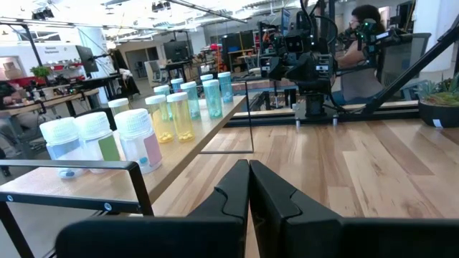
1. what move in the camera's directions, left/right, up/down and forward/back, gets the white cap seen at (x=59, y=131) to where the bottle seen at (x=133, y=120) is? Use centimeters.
right: 7.9 / up: 1.1 / back: 0.9
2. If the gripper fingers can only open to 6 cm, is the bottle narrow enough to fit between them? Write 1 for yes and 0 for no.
1
